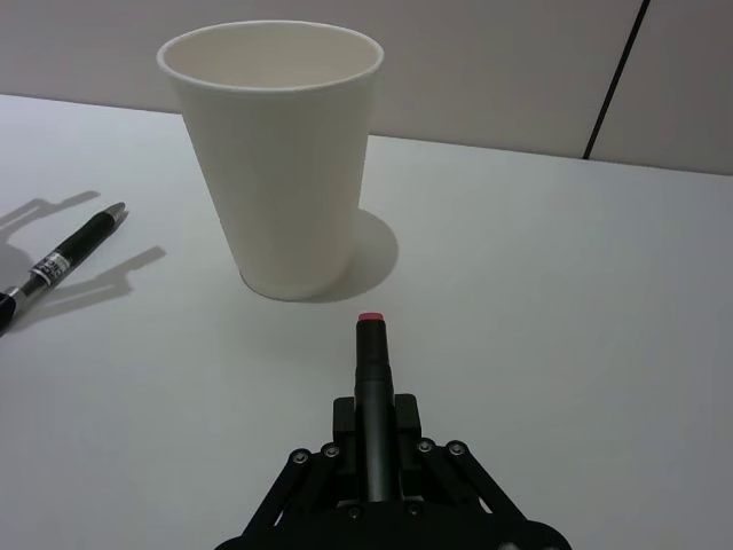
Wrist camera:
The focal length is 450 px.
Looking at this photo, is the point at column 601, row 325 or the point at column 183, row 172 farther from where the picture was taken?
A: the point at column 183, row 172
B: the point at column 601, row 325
A: the point at column 183, row 172
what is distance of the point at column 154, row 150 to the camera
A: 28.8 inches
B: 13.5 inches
B: 13.5 inches
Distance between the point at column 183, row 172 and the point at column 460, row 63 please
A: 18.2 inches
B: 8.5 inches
B: 8.5 inches
